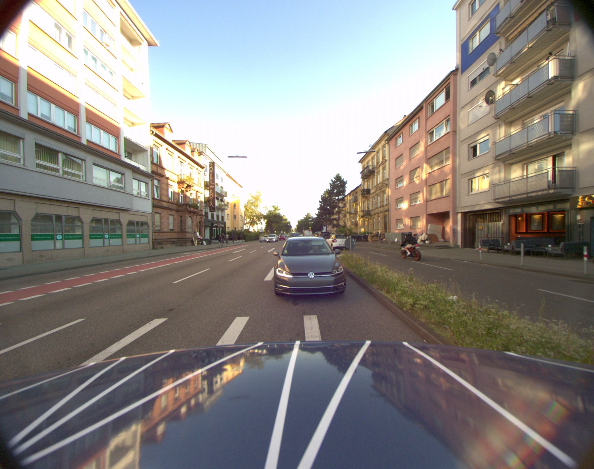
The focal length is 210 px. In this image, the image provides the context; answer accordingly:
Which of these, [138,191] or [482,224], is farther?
[138,191]

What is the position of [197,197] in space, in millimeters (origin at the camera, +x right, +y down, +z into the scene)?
(-16047, -6224, 33262)

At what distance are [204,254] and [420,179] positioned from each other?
2456cm

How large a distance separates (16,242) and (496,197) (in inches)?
1150

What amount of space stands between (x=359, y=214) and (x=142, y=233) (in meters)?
39.3

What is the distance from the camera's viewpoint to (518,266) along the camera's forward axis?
9.83 metres

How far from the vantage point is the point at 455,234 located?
18390mm

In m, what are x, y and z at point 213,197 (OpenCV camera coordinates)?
(-14.44, -6.75, 35.46)

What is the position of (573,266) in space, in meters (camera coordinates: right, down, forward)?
(12.21, 1.33, 9.25)

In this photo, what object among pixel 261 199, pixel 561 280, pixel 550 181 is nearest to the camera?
pixel 561 280

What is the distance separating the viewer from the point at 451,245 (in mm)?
18537

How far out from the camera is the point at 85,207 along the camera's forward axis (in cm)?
1539

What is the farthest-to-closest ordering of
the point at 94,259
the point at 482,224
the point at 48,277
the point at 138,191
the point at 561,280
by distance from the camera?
the point at 138,191 > the point at 482,224 > the point at 94,259 > the point at 48,277 > the point at 561,280

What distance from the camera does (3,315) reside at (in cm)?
493

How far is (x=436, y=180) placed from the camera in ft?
67.8

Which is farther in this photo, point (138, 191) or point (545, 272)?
point (138, 191)

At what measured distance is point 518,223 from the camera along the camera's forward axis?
1416 cm

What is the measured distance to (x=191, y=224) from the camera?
29.4 meters

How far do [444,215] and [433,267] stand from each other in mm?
15110

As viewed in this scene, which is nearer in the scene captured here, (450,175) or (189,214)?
(450,175)

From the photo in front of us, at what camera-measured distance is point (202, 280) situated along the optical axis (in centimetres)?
811

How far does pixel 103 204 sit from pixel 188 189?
1371cm

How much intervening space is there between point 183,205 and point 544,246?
33606 mm
